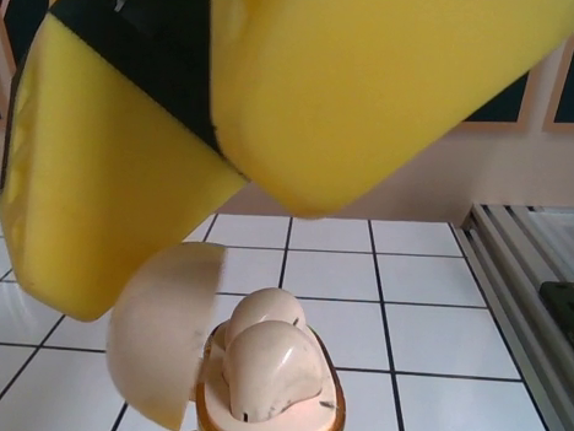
To help someone find the earbud @ [272, 366], should I tell them to look right of the lid in the image?
Yes
To crop the lid out of this picture while leaving the earbud @ [272, 366] in, which edge, left or right, should the crop come from?
Left
